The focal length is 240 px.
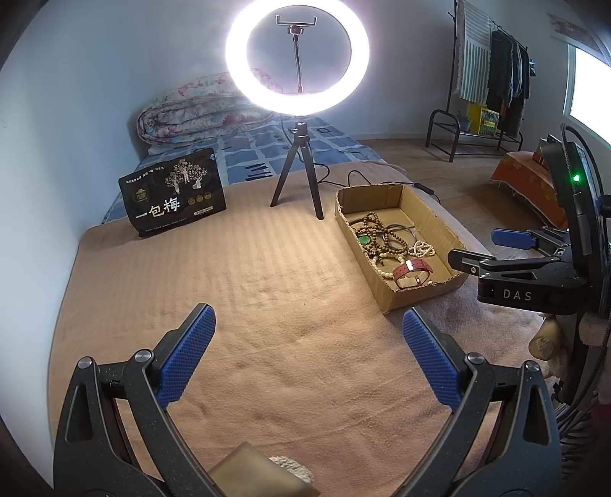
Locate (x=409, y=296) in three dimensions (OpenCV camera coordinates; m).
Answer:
(0.143, 0.077, 0.299)

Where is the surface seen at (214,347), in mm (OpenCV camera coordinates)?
(-132, 150, 292)

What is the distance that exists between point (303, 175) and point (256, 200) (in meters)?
0.168

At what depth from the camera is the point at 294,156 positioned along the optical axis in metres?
0.479

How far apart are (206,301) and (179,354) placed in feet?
0.994

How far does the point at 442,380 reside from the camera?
0.067 metres

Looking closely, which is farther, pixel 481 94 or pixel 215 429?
pixel 481 94

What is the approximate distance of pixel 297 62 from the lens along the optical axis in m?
0.339

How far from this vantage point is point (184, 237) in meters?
0.468

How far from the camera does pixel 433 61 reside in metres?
1.435

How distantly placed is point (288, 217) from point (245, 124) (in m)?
0.819

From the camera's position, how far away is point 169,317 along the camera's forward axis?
0.323 metres

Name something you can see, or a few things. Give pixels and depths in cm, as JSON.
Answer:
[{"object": "folded quilt", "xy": [199, 111], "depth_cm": 92.2}, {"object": "red watch", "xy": [412, 270], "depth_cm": 31.0}, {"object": "box", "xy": [439, 226], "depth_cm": 39.3}]

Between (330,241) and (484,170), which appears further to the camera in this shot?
(484,170)

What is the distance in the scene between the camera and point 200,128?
97.6cm

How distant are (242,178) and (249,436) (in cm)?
64.9

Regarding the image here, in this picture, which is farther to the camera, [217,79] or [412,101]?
[412,101]

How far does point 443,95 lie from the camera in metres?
1.683
